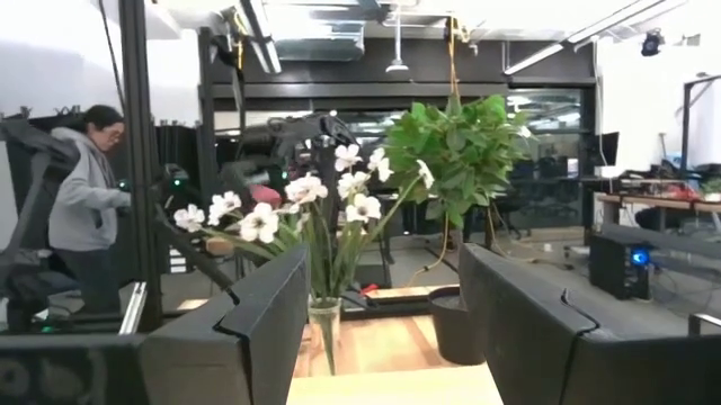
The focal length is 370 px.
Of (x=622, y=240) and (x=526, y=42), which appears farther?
(x=526, y=42)

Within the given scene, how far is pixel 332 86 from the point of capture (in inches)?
189.12

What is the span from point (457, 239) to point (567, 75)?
9.132 ft

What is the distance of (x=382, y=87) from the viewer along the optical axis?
15.919ft

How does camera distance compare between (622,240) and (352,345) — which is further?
(622,240)

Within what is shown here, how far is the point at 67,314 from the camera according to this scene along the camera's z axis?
0.779 m

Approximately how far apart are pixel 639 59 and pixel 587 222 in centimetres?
220.6

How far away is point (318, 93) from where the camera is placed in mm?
4787

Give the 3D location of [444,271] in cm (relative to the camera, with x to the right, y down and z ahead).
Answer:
(88.1, 73.9, 379.9)

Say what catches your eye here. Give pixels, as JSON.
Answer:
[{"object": "person", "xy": [91, 203]}, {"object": "clear glass vase", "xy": [325, 331]}]

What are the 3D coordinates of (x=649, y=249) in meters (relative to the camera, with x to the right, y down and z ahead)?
(2.550, 0.431, 3.193)

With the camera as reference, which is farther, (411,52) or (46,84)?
(411,52)

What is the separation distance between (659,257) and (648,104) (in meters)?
2.505

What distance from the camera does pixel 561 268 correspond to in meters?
4.085

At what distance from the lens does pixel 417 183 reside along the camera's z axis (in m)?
0.564

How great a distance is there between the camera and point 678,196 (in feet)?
10.065

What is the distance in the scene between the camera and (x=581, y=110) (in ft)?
16.864

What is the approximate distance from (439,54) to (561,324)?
5326mm
